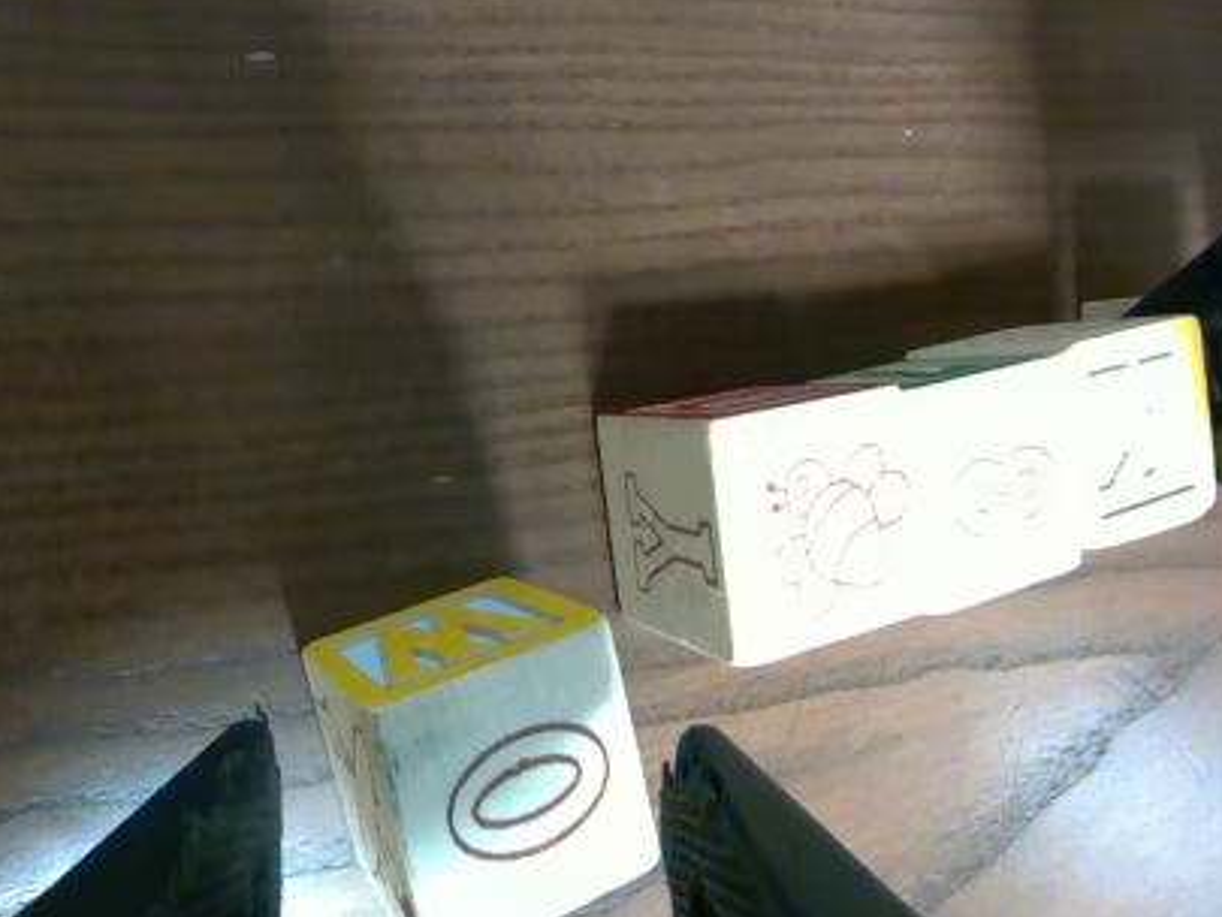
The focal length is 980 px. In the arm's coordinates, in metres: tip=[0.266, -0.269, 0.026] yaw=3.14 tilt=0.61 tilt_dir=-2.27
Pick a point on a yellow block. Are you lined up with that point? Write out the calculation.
Yellow block: at (439, 640)
Spot straight below the gripper: (352, 687)
Error right in the picture ≈ 0.004 m
Error up in the picture ≈ 0.010 m
Picture right, in the arm's axes = (cos(yaw), sin(yaw)) = (cos(3.14), sin(3.14)) = (-1.000, 0.002)
Picture up, in the arm's axes = (-sin(yaw), cos(yaw)) = (-0.002, -1.000)
Move = error right × picture right + error up × picture up = 0.004 × (-1.000, 0.002) + 0.010 × (-0.002, -1.000) = (-0.004, -0.010) m
Target = tip + move = (0.266, -0.269) + (-0.004, -0.010) = (0.262, -0.279) m
Distance to move = √((-0.004)² + (-0.010)²) = 0.011 m
Lined up (within 0.02 m)? 0.011 < 0.02, so yes
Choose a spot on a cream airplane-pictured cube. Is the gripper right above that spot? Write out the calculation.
Cream airplane-pictured cube: at (1136, 357)
Spot straight below the gripper: (352, 687)
Error right in the picture ≈ 0.107 m
Error up in the picture ≈ 0.045 m
Picture right, in the arm's axes = (cos(yaw), sin(yaw)) = (cos(3.14), sin(3.14)) = (-1.000, 0.002)
Picture up, in the arm's axes = (-sin(yaw), cos(yaw)) = (-0.002, -1.000)
Move = error right × picture right + error up × picture up = 0.107 × (-1.000, 0.002) + 0.045 × (-0.002, -1.000) = (-0.107, -0.045) m
Target = tip + move = (0.266, -0.269) + (-0.107, -0.045) = (0.159, -0.314) m
Distance to move = √((-0.107)² + (-0.045)²) = 0.116 m
Lined up (within 0.02 m)? 0.116 ≥ 0.02, so no
